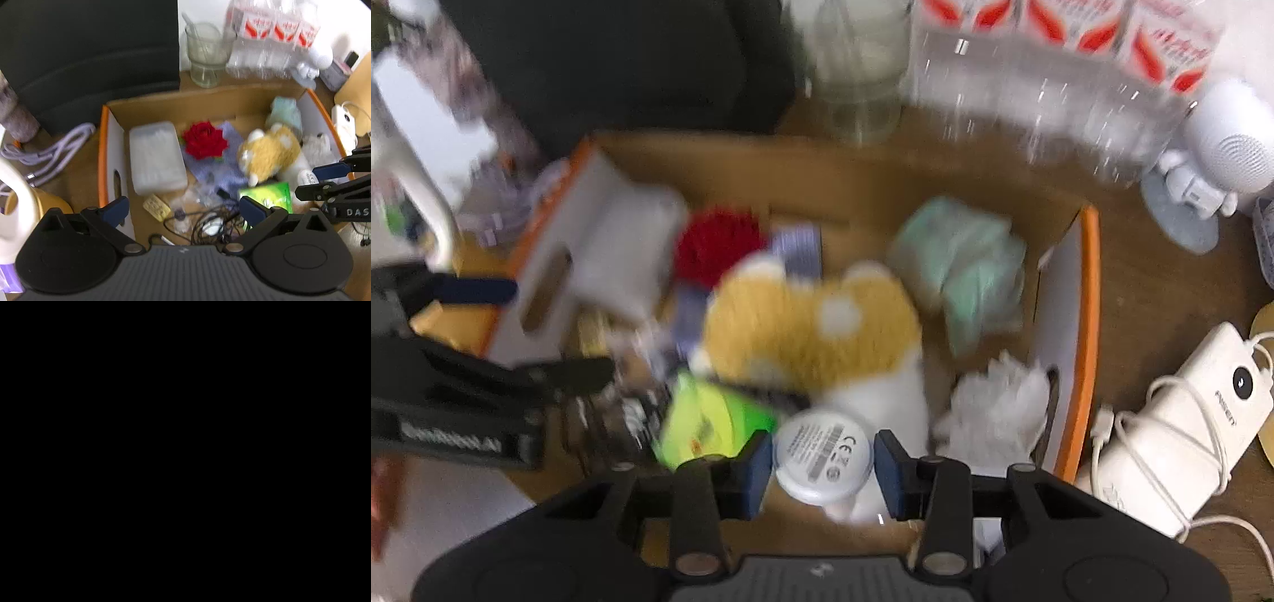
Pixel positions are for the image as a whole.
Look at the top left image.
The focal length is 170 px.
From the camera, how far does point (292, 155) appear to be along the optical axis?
184 mm

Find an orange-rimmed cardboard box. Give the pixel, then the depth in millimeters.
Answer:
(103,148), 171 millimeters

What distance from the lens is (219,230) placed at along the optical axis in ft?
0.630

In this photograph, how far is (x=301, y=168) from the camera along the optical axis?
0.185 m

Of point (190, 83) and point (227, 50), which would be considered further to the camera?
point (190, 83)

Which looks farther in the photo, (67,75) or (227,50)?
(227,50)

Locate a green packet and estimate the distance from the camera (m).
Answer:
(266, 195), 0.176 m

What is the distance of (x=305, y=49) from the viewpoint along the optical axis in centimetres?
24.6

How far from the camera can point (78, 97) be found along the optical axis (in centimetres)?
20.9

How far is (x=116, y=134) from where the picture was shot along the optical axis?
0.217 m

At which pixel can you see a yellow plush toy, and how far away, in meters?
(269, 155), 0.175 meters

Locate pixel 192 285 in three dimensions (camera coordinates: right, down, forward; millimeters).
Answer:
(3, 39, 40)

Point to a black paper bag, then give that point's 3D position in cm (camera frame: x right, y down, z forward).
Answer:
(88, 51), at (-11.2, -12.2, 15.3)

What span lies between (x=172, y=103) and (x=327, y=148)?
0.236 metres

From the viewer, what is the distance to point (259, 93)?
0.747ft

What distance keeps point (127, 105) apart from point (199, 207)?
0.158 metres

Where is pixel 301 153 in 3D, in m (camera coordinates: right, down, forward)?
(0.154, -0.002, 0.191)

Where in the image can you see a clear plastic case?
(156,159)

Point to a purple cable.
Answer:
(49,153)

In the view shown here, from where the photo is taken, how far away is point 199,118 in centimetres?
25.7

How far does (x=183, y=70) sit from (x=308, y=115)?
0.257m

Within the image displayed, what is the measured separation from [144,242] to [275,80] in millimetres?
403

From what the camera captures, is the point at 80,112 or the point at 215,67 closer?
the point at 80,112
